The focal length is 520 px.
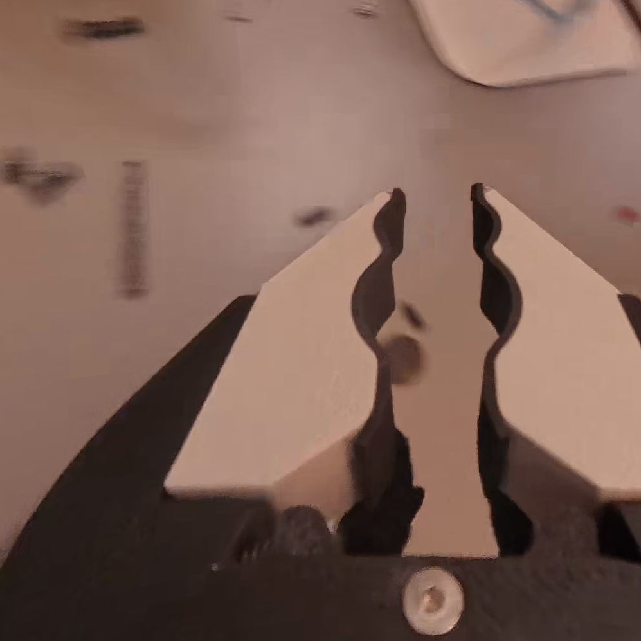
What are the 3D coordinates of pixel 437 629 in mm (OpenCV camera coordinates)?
(12, 29, 53)

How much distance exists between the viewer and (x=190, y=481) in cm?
7.2

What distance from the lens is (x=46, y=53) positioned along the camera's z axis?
0.276 meters

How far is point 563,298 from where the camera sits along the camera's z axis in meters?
0.086

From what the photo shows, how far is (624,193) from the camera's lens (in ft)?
0.964

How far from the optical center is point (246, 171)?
10.70 inches

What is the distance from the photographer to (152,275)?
0.839 feet

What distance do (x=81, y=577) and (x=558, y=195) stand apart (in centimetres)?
29.8

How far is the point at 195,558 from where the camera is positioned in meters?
0.065

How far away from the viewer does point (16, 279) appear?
0.251 m

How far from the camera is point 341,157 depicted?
27.9 centimetres

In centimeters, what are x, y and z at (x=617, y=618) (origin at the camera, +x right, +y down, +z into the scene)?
(2.8, 2.7, 4.8)

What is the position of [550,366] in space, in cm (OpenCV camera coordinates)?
(3.6, 0.7, 7.5)
